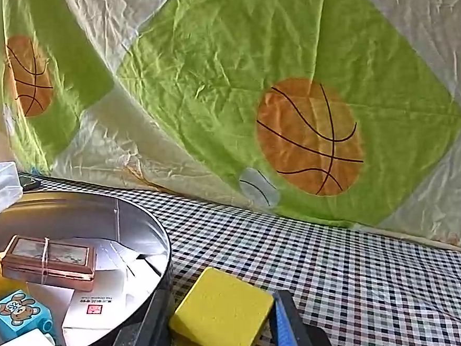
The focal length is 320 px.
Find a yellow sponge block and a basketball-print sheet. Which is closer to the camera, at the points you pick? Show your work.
Yellow sponge block: pixel (217, 324), depth ≈ 10.5 cm
Basketball-print sheet: pixel (389, 42), depth ≈ 33.8 cm
Depths: 10.5 < 33.8
Closer: yellow sponge block
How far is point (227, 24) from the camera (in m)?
0.383
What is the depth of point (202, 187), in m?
0.513
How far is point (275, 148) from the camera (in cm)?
43.4
